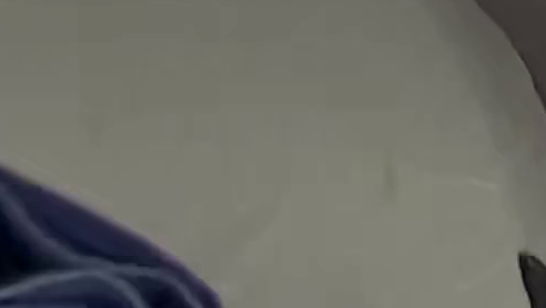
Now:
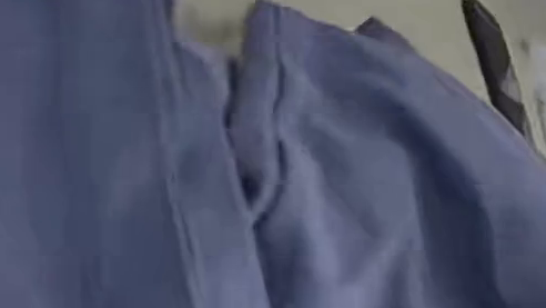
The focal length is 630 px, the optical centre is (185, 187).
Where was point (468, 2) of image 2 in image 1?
[523, 257]
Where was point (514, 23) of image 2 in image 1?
out of view
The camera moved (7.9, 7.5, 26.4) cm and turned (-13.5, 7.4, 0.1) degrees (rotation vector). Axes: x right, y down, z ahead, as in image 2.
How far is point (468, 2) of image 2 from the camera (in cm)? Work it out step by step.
Same point in image 1: (523, 257)
Lens distortion: too large to triangulate
Depth ≈ 49.1 cm
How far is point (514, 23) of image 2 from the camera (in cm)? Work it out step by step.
Same point in image 1: out of view, so can't triangulate
Depth ≈ 59.5 cm
